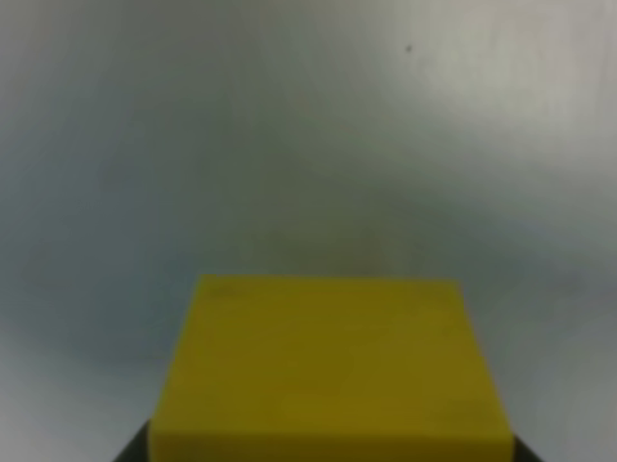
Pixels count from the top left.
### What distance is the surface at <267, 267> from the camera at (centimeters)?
It's 13.8cm away.

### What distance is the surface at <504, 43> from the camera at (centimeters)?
It's 12.4cm away.

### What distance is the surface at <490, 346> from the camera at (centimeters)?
It's 14.4cm away.

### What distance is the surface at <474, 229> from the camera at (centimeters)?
It's 13.5cm away.

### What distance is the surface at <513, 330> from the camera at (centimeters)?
It's 14.3cm away.

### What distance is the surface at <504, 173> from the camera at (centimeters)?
It's 13.1cm away.

